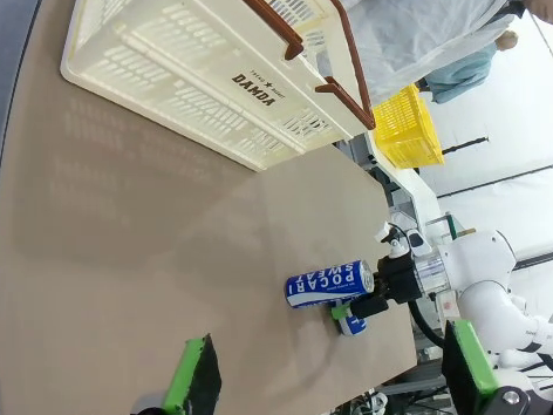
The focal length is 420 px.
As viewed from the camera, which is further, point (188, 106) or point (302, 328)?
point (302, 328)

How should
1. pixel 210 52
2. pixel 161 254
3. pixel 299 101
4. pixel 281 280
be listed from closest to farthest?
pixel 210 52
pixel 161 254
pixel 299 101
pixel 281 280

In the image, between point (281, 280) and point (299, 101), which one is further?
point (281, 280)

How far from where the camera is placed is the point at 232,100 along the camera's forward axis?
48.5 centimetres

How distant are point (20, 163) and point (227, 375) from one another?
0.337 metres

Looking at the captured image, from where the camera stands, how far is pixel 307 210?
812 mm

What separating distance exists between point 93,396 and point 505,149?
3879 millimetres

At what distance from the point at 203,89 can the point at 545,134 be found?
373.2cm

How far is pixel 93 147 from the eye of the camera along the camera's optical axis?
0.415 meters

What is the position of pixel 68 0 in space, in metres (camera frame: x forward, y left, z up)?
(0.419, 0.248, 0.244)

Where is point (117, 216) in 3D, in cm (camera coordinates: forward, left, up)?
(42.1, 16.5, -0.8)

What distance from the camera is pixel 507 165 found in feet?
11.180

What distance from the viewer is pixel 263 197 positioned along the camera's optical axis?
68.7 centimetres

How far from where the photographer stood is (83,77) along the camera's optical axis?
397 mm

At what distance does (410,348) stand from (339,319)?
0.519 m

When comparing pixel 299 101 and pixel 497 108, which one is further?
pixel 497 108

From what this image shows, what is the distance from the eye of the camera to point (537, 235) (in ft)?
10.535

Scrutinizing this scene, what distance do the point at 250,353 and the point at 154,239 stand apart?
204 millimetres

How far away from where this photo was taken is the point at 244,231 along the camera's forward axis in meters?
0.612

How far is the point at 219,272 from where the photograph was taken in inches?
21.22

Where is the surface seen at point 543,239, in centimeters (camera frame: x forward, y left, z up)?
(317.2, -230.6, -26.4)

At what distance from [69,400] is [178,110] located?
334 mm

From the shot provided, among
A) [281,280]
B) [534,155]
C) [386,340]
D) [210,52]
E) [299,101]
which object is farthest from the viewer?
[534,155]
